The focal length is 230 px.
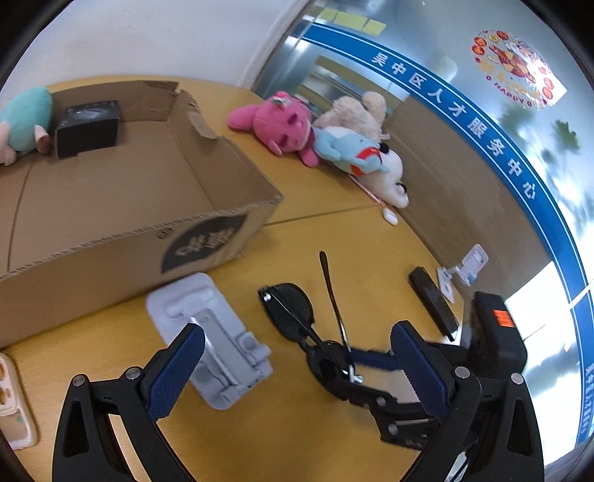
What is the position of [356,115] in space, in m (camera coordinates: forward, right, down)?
(0.485, 0.150, -0.358)

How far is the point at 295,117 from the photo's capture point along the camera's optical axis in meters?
0.398

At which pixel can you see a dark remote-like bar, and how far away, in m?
(432, 300), 0.381 m

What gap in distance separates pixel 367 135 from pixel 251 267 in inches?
20.03

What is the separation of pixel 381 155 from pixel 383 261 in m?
0.281

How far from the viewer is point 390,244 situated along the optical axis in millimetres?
466

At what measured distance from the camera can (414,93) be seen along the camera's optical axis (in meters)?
0.505

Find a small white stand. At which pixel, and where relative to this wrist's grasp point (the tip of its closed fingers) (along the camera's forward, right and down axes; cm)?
[467, 263], offset (32.8, 43.2, -1.7)

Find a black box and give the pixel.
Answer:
[88, 125]

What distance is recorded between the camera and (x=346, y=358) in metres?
0.193

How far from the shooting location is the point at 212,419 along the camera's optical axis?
0.129 m

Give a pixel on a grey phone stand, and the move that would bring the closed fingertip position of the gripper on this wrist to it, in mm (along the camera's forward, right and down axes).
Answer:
(211, 333), offset (25, -65, 24)

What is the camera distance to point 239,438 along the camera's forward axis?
12.8cm

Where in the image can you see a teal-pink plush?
(22,122)

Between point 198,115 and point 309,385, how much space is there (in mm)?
347

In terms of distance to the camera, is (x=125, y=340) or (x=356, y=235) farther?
(x=356, y=235)

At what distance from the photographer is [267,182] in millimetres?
203

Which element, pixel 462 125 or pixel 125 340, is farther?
pixel 462 125

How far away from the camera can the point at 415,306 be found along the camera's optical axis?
371mm

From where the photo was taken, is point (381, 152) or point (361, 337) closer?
point (361, 337)

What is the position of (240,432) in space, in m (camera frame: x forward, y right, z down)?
(0.132, -0.044, 0.135)

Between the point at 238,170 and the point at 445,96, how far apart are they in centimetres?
67.4
